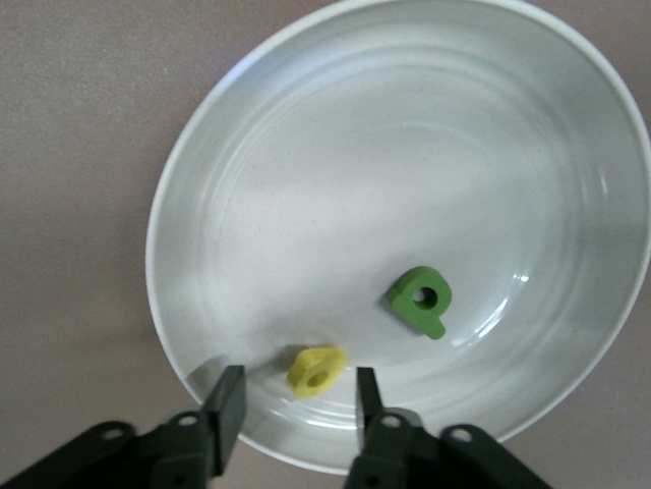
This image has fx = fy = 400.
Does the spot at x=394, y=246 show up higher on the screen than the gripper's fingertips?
yes
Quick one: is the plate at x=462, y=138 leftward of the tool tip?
no
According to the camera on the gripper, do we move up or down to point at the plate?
up
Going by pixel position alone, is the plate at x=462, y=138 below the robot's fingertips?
no
